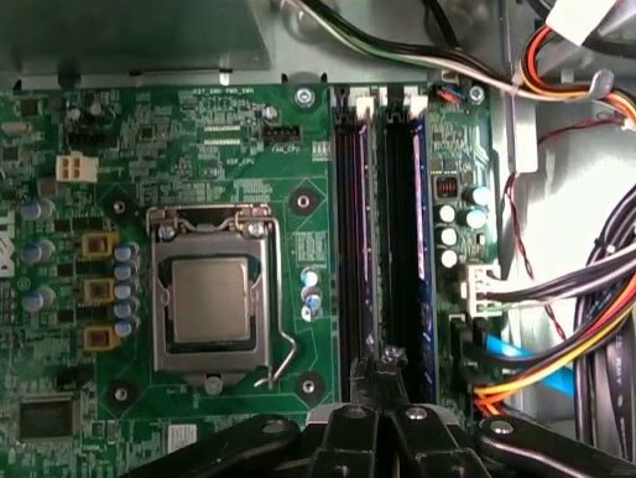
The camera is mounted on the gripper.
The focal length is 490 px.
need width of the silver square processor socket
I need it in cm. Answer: 3.1
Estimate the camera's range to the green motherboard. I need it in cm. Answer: 20.1
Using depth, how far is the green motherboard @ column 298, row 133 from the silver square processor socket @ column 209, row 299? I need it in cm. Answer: 7.5
